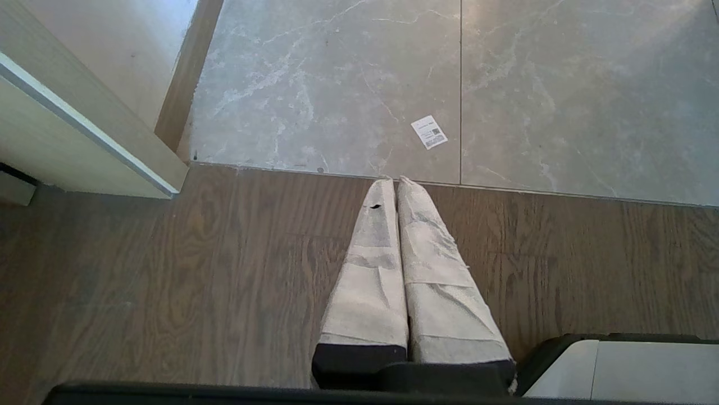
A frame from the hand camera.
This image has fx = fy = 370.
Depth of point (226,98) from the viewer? 83.9 centimetres
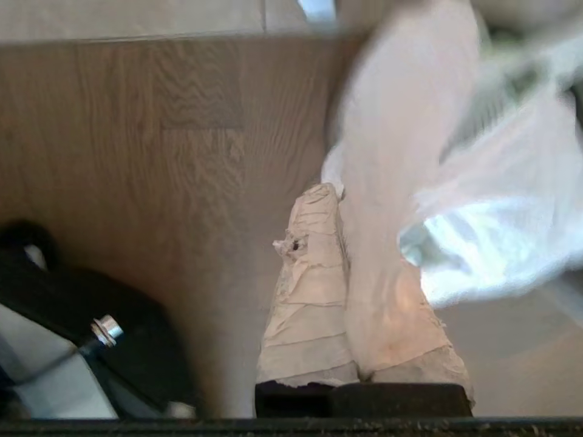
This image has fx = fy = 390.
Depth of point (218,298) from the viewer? 71.8 centimetres
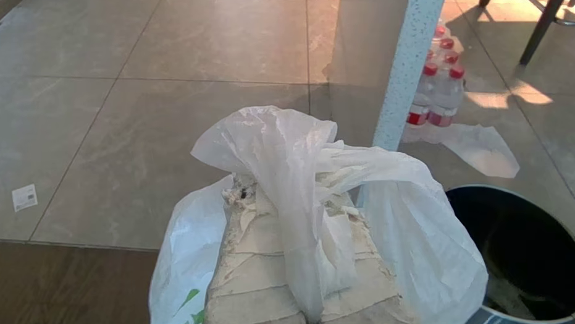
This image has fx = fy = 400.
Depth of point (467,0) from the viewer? 179.4 centimetres
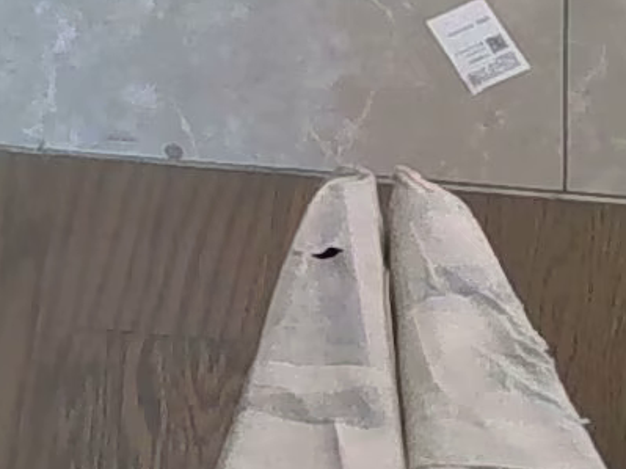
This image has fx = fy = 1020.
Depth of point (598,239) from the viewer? 75.1 centimetres
